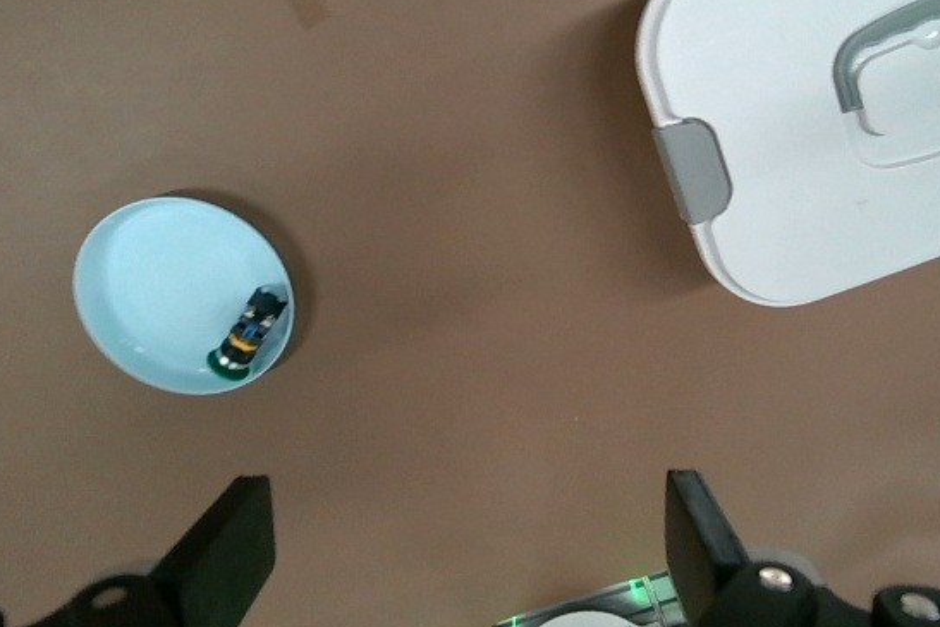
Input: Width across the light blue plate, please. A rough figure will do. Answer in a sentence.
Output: Width-wise, the light blue plate comes in at 19 cm.
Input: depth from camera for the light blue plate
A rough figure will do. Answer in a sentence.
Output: The image puts the light blue plate at a depth of 58 cm.
